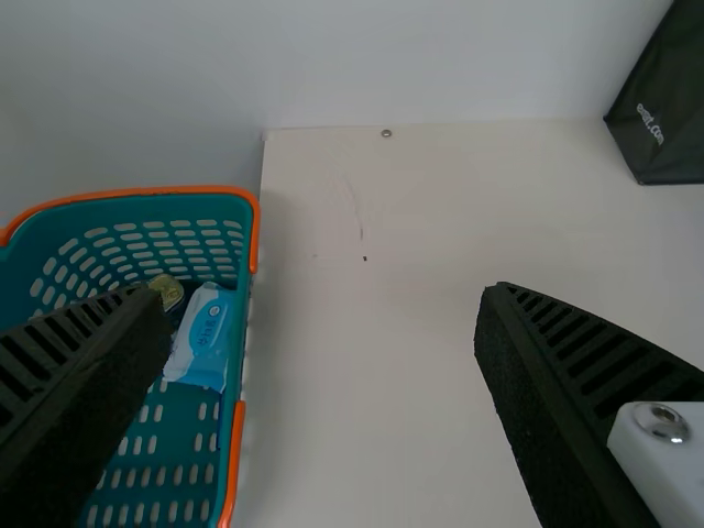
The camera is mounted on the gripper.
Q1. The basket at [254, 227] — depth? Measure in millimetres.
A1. It's about 437mm away.

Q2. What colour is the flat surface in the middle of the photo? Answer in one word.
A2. White

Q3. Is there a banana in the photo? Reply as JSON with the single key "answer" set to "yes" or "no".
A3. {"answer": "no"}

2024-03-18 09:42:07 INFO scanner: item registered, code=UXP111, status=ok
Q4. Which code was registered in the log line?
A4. UXP111

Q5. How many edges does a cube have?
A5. 12 edges

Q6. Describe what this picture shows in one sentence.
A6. Two dark gripper fingers reach over a pale tabletop, with a teal, orange-rimmed basket holding a white and blue packet on the left and a dark bag-like object with white lettering at the top right.

